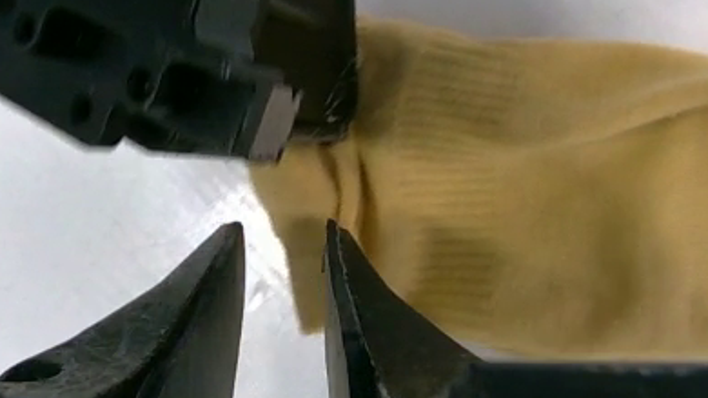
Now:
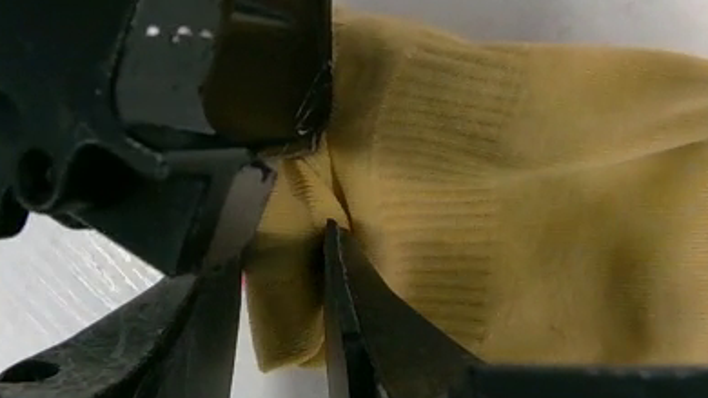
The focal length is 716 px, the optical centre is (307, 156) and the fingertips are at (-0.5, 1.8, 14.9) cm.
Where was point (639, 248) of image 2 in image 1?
[625, 213]
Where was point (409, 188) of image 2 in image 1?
[424, 167]
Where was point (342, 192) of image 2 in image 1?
[366, 173]
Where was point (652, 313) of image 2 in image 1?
[637, 271]
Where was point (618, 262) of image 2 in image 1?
[606, 226]
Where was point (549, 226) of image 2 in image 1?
[546, 197]
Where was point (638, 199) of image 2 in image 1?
[622, 170]
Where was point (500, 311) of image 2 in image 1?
[505, 274]
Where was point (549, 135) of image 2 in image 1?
[543, 116]
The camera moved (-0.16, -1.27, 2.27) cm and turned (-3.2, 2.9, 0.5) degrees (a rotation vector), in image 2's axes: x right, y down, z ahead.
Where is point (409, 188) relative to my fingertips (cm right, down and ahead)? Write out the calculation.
Match in image 1: (424, 167)
Lens distortion: small
Without the rotation = (424, 167) rotated by (3.2, -2.9, -0.5) degrees = (387, 126)
Parallax in y = 126 - 188 = -62 px
Pixels from centre = 126 - 156 = -30 px
Depth = (focal length * move down - pixels from centre * move ahead) / parallax = (716 * (-1.27) - (-30) * 2.27) / (-62) = (-909.32 - (-68.1)) / (-62) = -841.22 / (-62) = 13.6 cm
Right of the camera = (x - centre x) * depth / focal length = (409 - 307) * 13.6 / 716 = 1.9 cm
Down from the camera = (y - centre y) * depth / focal length = (188 - 156) * 13.6 / 716 = 0.6 cm
Offset = (right, down, depth) - fingertips = (1.9, 0.6, 13.6) - (-0.5, 1.8, 14.9) = (2.4, -1.2, -1.3) cm
Is that point where the fingertips would close? maybe
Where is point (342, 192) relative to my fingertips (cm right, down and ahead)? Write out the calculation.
Match in image 1: (366, 173)
Lens distortion: small
Without the rotation = (366, 173) rotated by (3.2, -2.9, -0.5) degrees = (330, 133)
Parallax in y = 133 - 192 = -59 px
Pixels from centre = 133 - 156 = -23 px
Depth = (focal length * move down - pixels from centre * move ahead) / parallax = (716 * (-1.27) - (-23) * 2.27) / (-59) = (-909.32 - (-52.21)) / (-59) = -857.11 / (-59) = 14.5 cm
Right of the camera = (x - centre x) * depth / focal length = (342 - 307) * 14.5 / 716 = 0.7 cm
Down from the camera = (y - centre y) * depth / focal length = (192 - 156) * 14.5 / 716 = 0.7 cm
Offset = (right, down, depth) - fingertips = (0.7, 0.7, 14.5) - (-0.5, 1.8, 14.9) = (1.2, -1.1, -0.4) cm
Is that point where the fingertips would close? maybe
